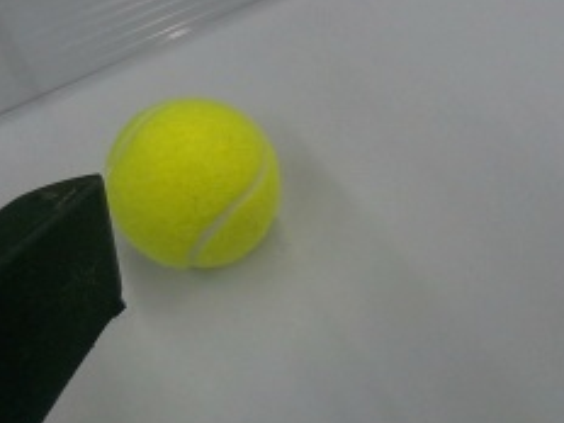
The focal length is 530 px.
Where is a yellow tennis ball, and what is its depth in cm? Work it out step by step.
Location: (190, 171)
Edge pixels: (193, 98), (193, 266)
Span in pixels = 266 - 98 = 168 px
Actual span ~ 6.3 cm
Depth = focal length * actual span / span in pixels = 530 * 6.3 / 168 = 19.9 cm
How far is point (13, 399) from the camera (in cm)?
6.3
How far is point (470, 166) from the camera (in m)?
0.260
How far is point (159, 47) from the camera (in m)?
0.306
